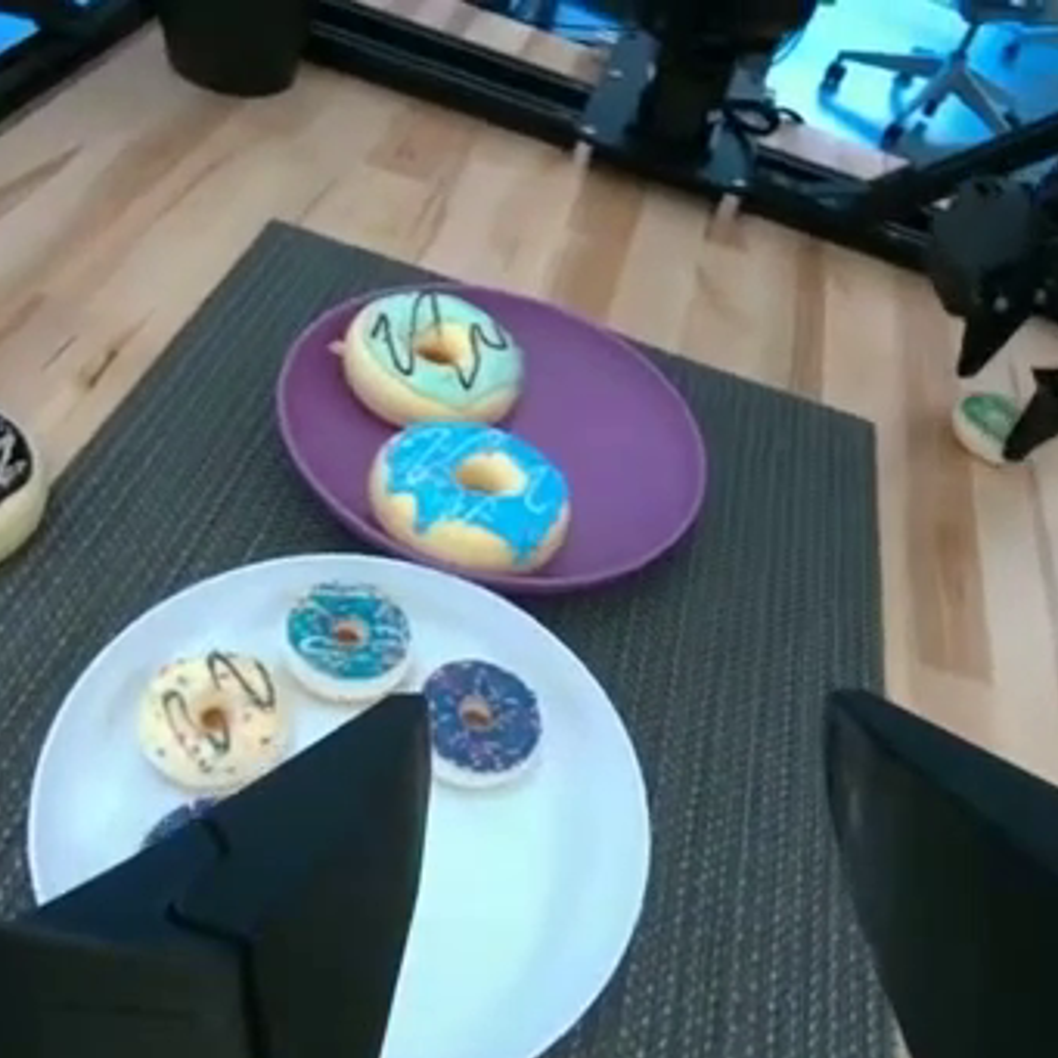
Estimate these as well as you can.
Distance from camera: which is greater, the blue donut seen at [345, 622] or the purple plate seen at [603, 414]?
purple plate

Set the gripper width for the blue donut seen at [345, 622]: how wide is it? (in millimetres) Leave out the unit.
44

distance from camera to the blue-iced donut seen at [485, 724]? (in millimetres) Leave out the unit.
359

